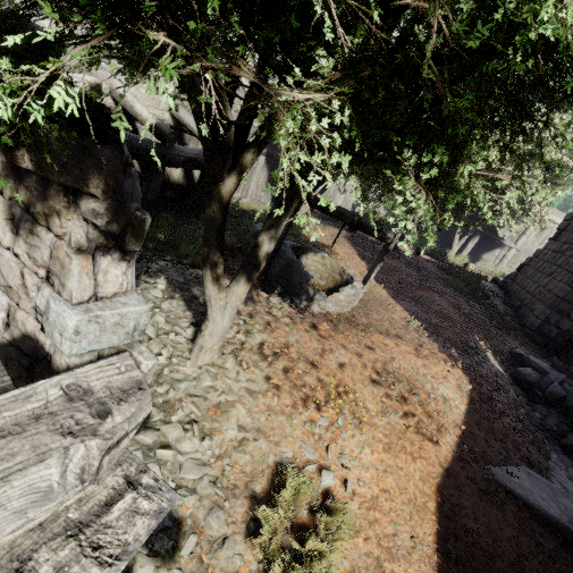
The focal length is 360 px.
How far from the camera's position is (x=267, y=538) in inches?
120

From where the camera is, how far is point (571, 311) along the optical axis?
38.8 feet

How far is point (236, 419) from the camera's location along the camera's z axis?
400cm

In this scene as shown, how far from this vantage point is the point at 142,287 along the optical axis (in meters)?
5.30

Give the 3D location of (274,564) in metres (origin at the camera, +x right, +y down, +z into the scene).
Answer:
(-0.11, 2.48, 3.08)

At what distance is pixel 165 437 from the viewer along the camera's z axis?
3.55m

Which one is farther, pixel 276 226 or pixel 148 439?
pixel 276 226

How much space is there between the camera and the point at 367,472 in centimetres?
423

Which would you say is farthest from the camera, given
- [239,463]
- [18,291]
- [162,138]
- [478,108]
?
[162,138]

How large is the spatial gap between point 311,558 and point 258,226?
8.29 metres

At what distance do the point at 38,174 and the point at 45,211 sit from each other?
0.28 meters

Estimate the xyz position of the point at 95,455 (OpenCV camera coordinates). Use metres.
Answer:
(-0.73, 0.65, 1.33)

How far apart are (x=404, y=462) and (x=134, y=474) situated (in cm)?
391

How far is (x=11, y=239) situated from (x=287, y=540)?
359 cm

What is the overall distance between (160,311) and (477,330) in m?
8.96

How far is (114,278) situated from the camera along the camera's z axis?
10.1 ft

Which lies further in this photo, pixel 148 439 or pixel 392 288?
pixel 392 288

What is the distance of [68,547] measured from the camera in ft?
3.99

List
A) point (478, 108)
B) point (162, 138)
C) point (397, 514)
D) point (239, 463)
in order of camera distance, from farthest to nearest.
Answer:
point (162, 138) > point (397, 514) > point (239, 463) > point (478, 108)

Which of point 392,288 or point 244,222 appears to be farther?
point 244,222

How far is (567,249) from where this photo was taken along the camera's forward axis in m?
13.3

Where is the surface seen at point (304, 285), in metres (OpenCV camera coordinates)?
(0.33, 0.00, 6.92)

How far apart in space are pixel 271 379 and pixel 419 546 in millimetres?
2355
